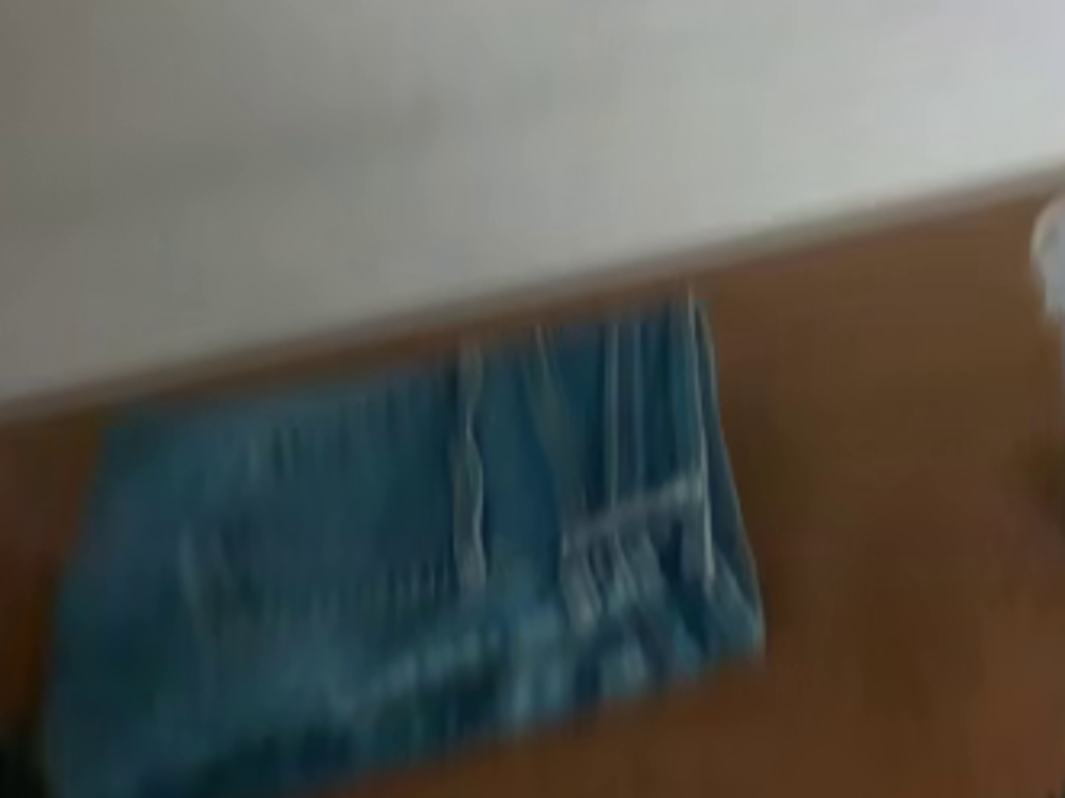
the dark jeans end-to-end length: 30.8 cm
